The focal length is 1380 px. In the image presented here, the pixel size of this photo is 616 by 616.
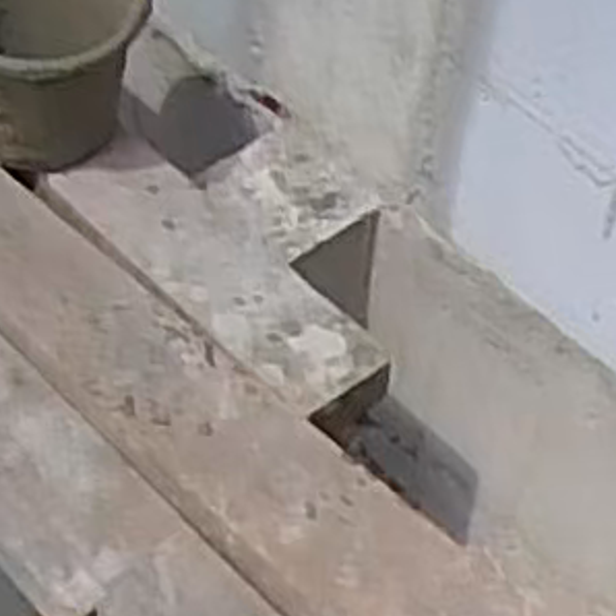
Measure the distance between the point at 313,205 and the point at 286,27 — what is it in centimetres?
17.5

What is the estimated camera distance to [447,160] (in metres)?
1.267

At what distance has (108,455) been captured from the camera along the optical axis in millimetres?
1069

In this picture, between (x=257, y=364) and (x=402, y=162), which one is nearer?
(x=257, y=364)

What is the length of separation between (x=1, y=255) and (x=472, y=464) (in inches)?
22.02

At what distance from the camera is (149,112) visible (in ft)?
5.220

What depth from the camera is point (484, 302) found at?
1315 millimetres

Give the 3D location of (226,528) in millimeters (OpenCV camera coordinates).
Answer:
(-59, 161, 1002)

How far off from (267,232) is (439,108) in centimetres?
20.7

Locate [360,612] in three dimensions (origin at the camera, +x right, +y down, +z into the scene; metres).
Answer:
(0.036, 0.206, 0.925)

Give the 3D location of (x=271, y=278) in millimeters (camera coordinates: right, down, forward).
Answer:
(-32, -26, 1210)

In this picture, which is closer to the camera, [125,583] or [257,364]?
[125,583]

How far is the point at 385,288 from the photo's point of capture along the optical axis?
56.06 inches

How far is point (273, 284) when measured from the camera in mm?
1204

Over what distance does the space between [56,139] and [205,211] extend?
14.7cm

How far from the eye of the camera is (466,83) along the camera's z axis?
120.6 cm

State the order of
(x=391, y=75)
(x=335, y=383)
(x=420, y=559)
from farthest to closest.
(x=391, y=75), (x=335, y=383), (x=420, y=559)

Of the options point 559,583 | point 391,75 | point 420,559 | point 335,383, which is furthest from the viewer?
point 559,583

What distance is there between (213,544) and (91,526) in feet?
0.314

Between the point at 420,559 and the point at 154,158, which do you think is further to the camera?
the point at 154,158

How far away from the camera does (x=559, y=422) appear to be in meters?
1.314

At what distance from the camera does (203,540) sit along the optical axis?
1.018 metres

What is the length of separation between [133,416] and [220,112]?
1.747 feet
